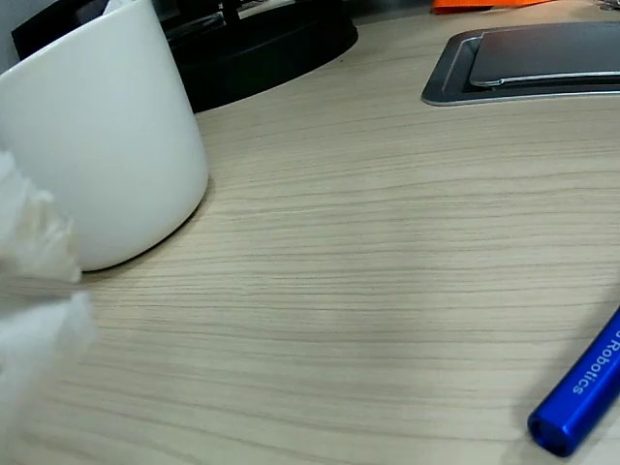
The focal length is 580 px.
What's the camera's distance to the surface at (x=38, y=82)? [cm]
About 15 cm.

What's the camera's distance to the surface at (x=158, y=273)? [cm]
About 19 cm.

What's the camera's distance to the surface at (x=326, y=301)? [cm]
About 15 cm.

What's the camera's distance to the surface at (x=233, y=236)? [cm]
About 19 cm.

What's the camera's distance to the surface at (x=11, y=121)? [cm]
About 15 cm.

